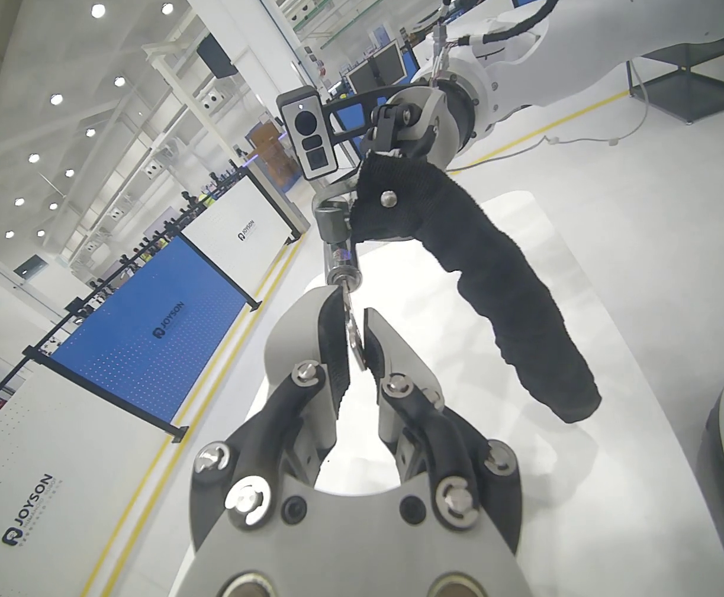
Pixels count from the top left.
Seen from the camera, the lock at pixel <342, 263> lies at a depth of 14.2 centimetres.
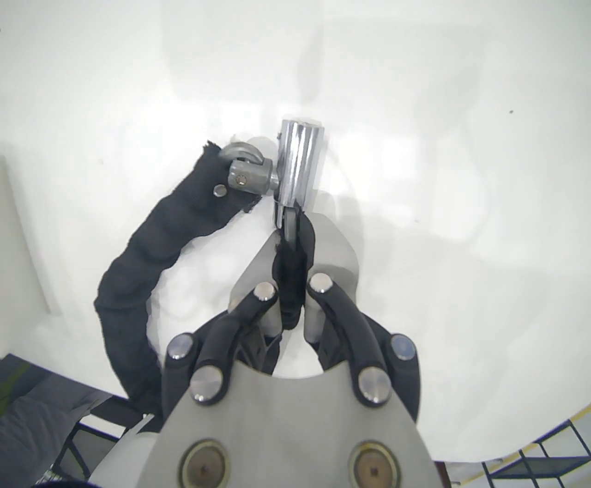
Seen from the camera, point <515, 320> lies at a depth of 13.8 centimetres.
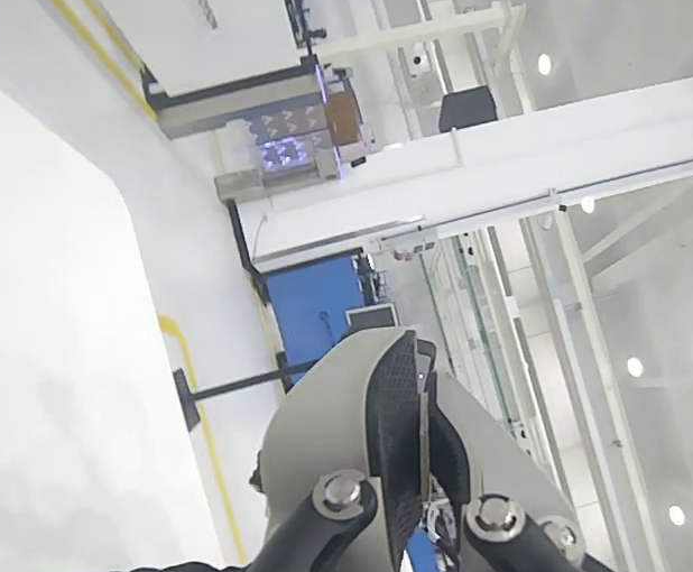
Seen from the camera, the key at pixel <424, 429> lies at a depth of 11.5 centimetres.
